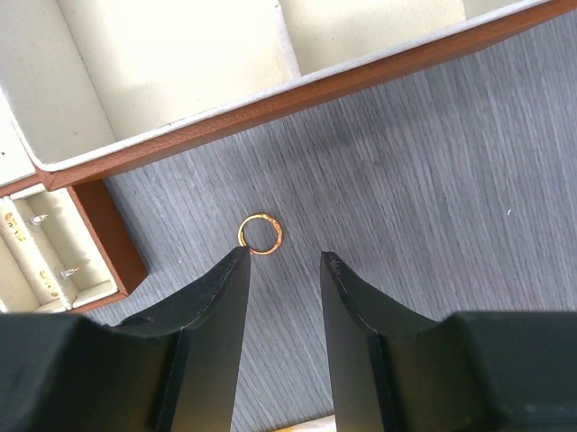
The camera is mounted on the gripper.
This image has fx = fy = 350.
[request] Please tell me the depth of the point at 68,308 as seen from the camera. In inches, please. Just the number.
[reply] 6.0
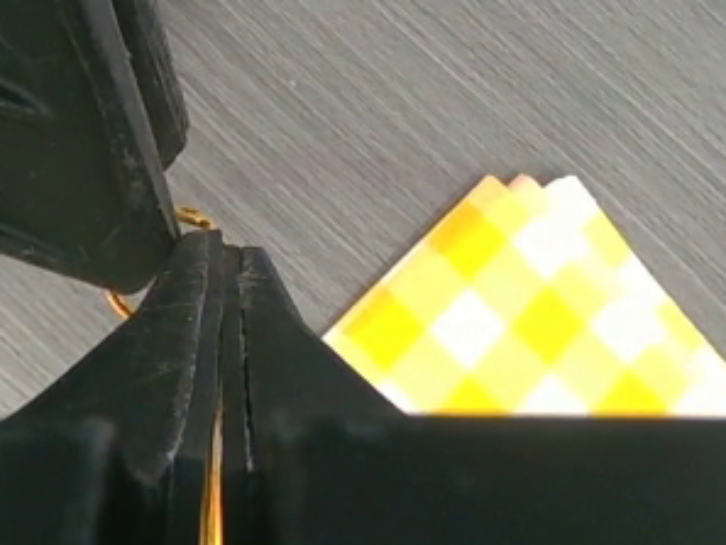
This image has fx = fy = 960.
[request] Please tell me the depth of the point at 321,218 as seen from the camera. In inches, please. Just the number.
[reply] 16.0
